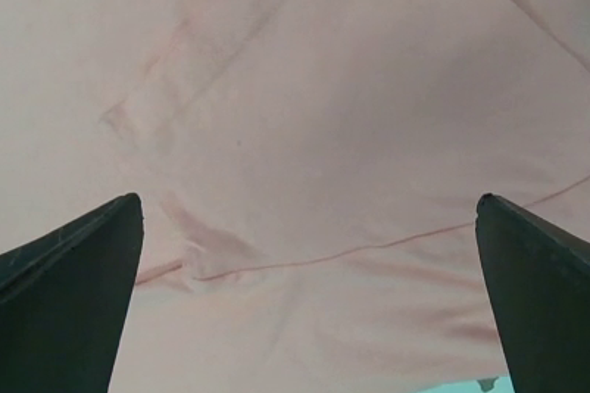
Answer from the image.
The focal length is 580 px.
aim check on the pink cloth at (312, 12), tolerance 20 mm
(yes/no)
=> No.
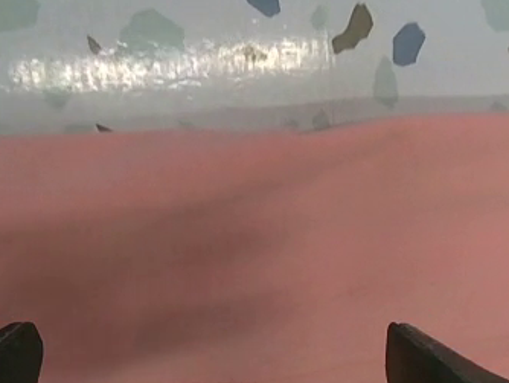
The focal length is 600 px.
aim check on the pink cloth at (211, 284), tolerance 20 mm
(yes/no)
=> No.
